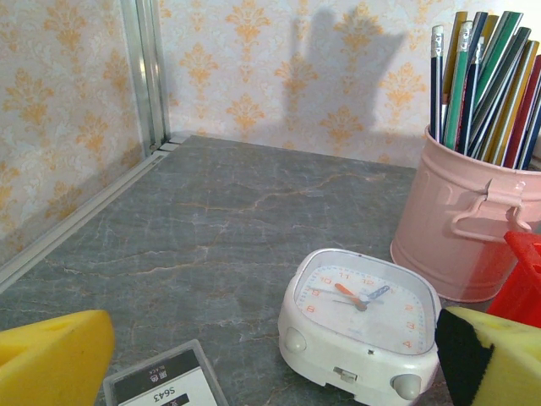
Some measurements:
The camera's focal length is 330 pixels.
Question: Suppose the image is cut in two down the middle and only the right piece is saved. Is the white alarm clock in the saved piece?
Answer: Yes

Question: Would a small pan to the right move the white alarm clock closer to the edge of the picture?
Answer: No

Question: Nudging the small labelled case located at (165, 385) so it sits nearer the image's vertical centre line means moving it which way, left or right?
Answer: Right

